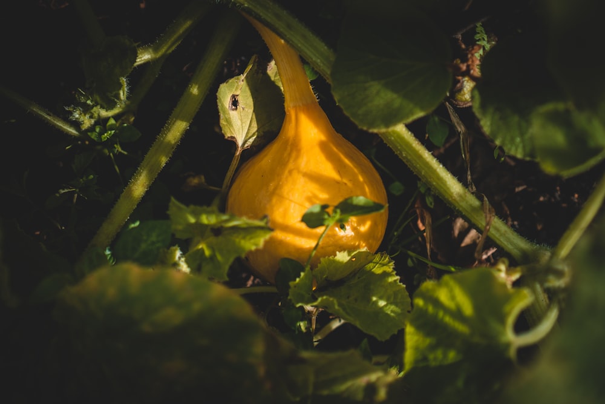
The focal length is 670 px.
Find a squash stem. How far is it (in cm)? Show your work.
Location: (287, 68)
Edge pixels: (244, 14), (307, 103)
Size in the image = √((307 − 244)² + (103 − 14)²) = 109 px
Real size ≈ 9.6 cm
Depth = focal length × real size / size in the image = 670 × 9.6 / 109 = 59.0 cm
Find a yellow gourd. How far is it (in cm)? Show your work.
Location: (304, 177)
Edge pixels: (268, 28), (315, 264)
Size in the image = √((315 − 268)² + (264 − 28)²) = 241 px
Real size ≈ 20.7 cm
Depth = focal length × real size / size in the image = 670 × 20.7 / 241 = 57.5 cm
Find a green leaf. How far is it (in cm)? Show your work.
Location: (463, 319)
Edge pixels: (406, 342), (529, 292)
Size in the image = √((529 − 406)² + (342 − 292)²) = 133 px
Real size ≈ 9.0 cm
Depth = focal length × real size / size in the image = 670 × 9.0 / 133 = 45.3 cm
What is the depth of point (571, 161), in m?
0.429
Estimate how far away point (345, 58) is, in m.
0.509
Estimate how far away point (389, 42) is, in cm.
50.1
